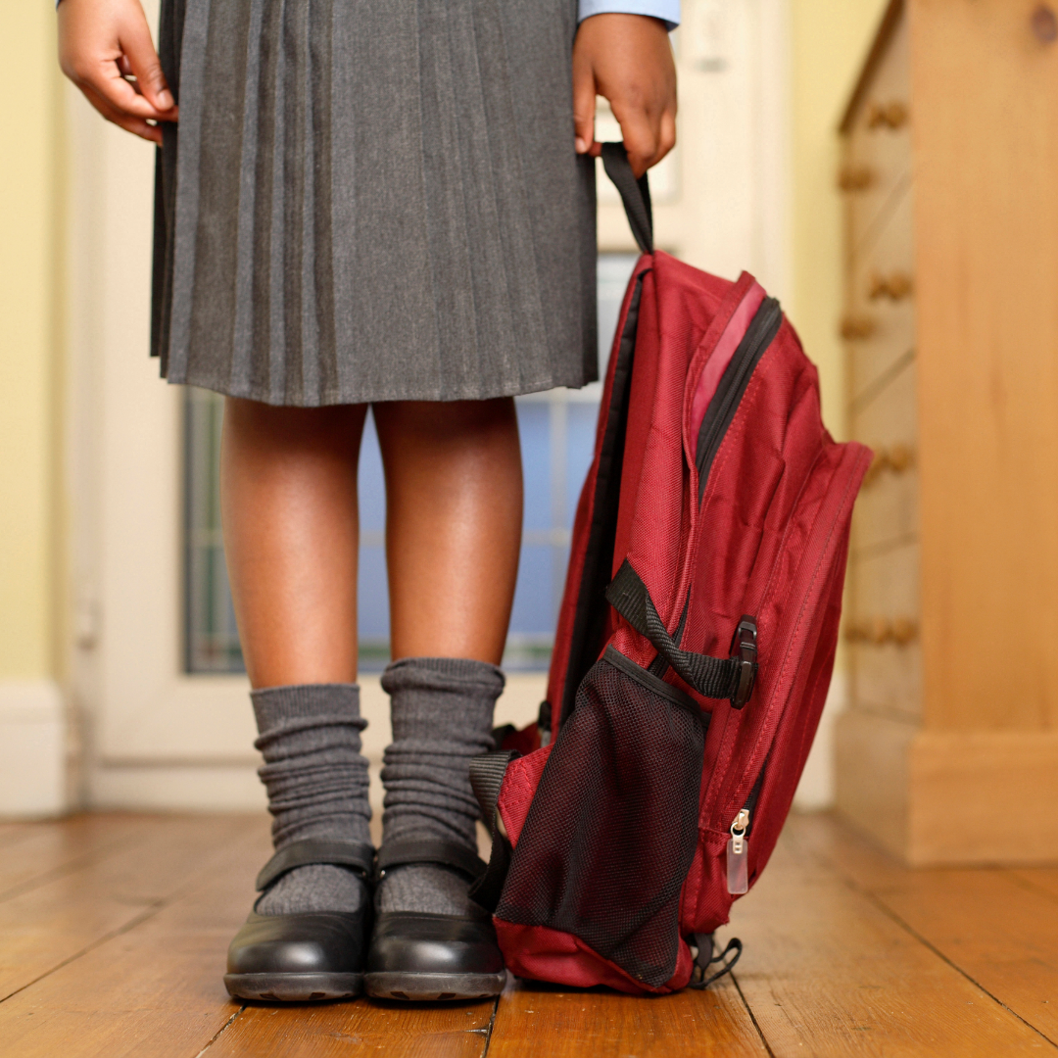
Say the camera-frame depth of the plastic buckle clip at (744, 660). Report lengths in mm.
957 millimetres
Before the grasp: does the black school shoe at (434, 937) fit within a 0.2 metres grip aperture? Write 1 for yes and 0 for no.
1
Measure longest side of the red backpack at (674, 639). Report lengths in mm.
411 millimetres
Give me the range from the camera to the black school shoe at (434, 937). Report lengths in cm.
95.7 centimetres
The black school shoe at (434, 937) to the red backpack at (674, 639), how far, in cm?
21.3 centimetres
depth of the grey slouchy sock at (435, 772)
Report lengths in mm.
1049 millimetres
